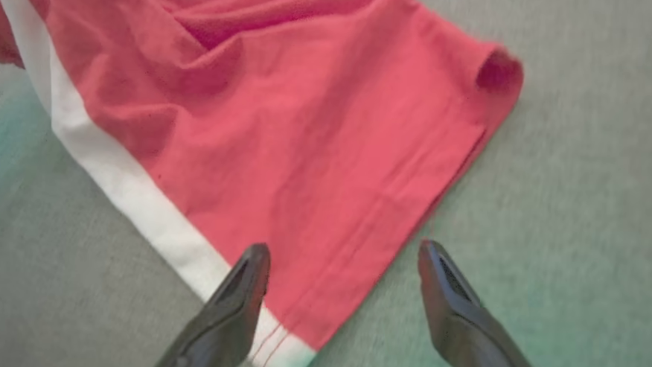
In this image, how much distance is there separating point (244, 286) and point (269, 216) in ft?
0.215

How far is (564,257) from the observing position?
0.403 feet

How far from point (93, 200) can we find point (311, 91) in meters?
0.128

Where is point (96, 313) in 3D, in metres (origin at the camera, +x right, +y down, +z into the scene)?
(-0.106, 0.060, 0.164)

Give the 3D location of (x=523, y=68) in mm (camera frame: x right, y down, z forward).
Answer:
(89, -52, 168)

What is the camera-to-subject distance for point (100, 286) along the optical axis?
0.558 feet

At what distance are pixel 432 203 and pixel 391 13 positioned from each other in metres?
0.104

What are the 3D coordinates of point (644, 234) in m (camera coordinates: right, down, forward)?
(0.111, 0.017, 0.120)

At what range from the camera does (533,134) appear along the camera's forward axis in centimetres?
15.0

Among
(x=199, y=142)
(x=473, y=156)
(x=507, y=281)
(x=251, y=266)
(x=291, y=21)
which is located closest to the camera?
(x=251, y=266)

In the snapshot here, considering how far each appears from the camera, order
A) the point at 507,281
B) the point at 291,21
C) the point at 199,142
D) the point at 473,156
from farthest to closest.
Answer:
1. the point at 291,21
2. the point at 199,142
3. the point at 473,156
4. the point at 507,281

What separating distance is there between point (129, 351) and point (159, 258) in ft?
0.136

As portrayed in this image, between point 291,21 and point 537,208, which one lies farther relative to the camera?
point 291,21

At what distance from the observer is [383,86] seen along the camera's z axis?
0.176 meters

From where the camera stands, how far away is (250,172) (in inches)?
6.57

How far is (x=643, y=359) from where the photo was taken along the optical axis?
10.2cm

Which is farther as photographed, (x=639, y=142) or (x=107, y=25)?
(x=107, y=25)

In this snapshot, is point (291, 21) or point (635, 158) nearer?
point (635, 158)

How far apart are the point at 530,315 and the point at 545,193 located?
47mm

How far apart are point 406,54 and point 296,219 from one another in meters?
0.097

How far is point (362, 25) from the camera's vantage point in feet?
0.608

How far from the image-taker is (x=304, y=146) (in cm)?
16.5

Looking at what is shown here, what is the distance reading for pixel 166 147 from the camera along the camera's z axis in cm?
18.6
